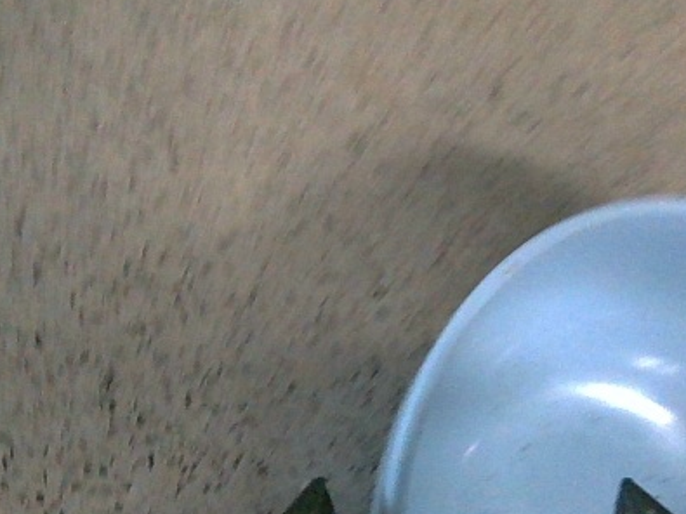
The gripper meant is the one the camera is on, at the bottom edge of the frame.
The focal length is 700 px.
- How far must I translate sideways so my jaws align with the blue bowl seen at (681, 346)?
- Right 5.6 cm
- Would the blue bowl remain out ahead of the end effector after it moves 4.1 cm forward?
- Yes
